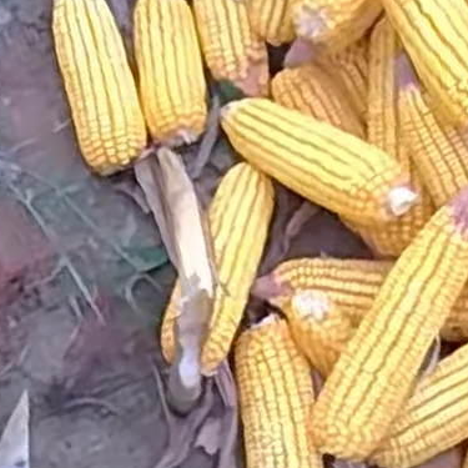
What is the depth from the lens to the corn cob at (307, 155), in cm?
71.5
